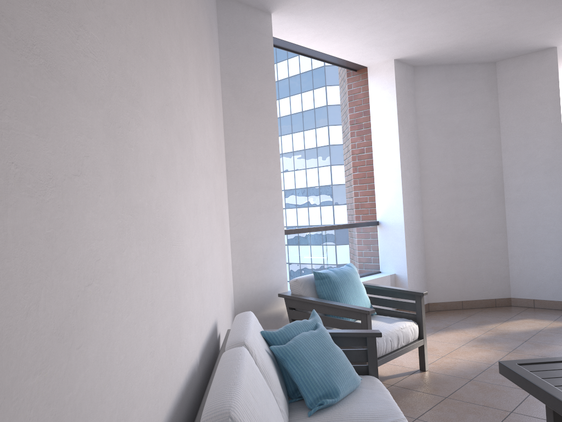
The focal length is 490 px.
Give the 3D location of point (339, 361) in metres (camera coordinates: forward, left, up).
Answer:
(2.21, -0.27, -0.69)

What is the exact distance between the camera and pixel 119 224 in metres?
0.95

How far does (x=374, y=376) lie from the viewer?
2.54 meters

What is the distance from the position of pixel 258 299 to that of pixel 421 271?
8.56 ft

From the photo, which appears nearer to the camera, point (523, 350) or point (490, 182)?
point (523, 350)

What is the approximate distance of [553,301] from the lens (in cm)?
546

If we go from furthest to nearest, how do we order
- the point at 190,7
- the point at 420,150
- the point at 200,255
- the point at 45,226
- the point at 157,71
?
1. the point at 420,150
2. the point at 190,7
3. the point at 200,255
4. the point at 157,71
5. the point at 45,226

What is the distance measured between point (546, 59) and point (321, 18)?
9.47 ft

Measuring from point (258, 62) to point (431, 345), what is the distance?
2857 mm

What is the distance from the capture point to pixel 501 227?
5.77 m

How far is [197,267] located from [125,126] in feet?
3.17

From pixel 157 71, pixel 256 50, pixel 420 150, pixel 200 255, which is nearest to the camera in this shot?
pixel 157 71

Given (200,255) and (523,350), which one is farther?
(523,350)

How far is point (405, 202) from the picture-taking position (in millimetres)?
5465

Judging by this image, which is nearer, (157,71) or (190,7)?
(157,71)

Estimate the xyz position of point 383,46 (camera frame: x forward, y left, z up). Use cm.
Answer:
(501, -106, 169)

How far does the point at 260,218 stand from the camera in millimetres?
3818

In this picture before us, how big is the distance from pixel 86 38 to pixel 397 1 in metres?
3.62

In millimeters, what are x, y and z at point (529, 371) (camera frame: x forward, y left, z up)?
(2175, -1110, -717)

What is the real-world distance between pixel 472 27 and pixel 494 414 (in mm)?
3448

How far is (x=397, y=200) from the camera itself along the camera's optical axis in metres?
5.47

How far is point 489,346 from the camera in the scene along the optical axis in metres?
4.20

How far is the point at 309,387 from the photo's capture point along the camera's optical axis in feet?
6.72
